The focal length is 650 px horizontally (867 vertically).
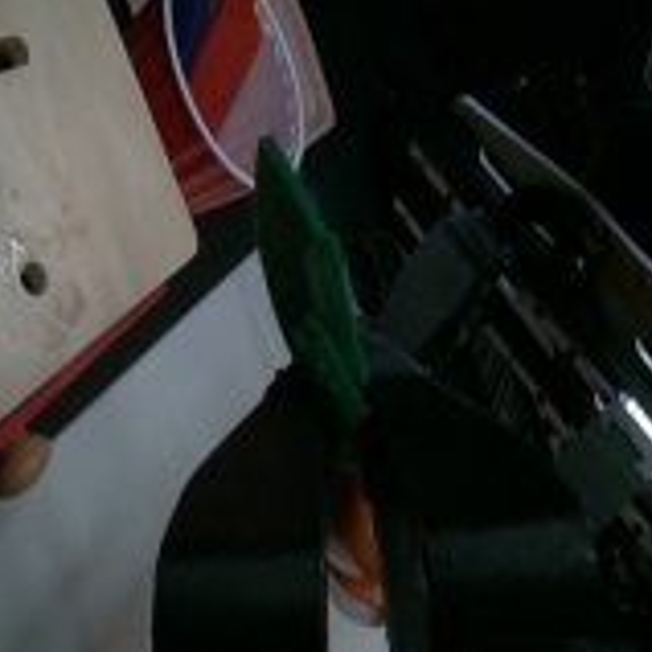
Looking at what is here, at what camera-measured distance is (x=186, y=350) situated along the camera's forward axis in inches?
14.56

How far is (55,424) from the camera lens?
0.29 meters

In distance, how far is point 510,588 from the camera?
2.86 inches

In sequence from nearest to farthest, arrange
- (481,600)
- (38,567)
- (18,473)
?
(481,600) → (18,473) → (38,567)

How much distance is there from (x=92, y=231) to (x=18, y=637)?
0.450 ft

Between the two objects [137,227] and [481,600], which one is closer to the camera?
[481,600]

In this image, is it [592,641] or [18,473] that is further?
[18,473]

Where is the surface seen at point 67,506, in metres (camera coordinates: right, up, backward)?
(-0.115, -0.060, -0.292)

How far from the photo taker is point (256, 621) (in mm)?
72

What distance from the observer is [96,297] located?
205 mm

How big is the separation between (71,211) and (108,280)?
0.02 meters

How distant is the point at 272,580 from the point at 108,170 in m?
0.17

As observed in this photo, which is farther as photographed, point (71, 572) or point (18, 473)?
point (71, 572)

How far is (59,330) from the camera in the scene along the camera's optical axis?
192 millimetres

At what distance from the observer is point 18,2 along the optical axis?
20.2 centimetres

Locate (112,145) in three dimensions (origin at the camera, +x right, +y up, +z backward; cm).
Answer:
(-7.5, 4.8, -22.2)

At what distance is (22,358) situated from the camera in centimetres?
18.1

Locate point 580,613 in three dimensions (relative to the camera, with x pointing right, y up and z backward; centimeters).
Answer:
(2.8, -2.4, -7.3)

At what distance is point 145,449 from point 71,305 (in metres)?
0.14

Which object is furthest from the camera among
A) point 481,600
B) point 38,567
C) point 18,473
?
point 38,567

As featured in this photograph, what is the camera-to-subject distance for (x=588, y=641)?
7.3cm

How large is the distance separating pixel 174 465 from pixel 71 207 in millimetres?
166

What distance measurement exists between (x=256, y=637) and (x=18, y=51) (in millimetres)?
184
